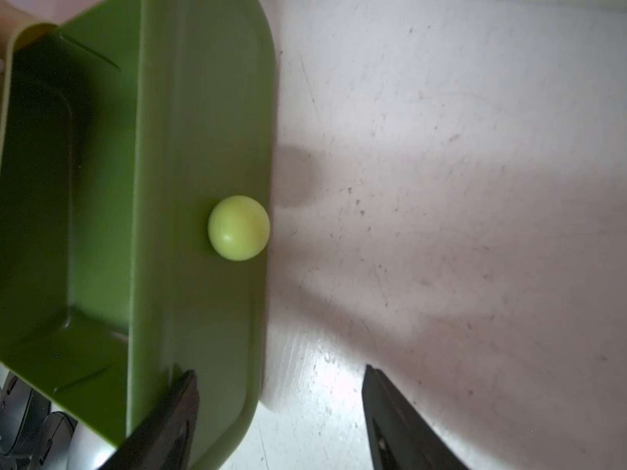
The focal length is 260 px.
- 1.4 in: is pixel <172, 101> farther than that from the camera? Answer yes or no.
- Yes
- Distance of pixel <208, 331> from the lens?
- 10 cm
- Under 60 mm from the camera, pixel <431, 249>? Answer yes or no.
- No
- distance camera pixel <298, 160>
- 13 cm
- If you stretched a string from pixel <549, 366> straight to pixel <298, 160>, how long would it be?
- 12 cm
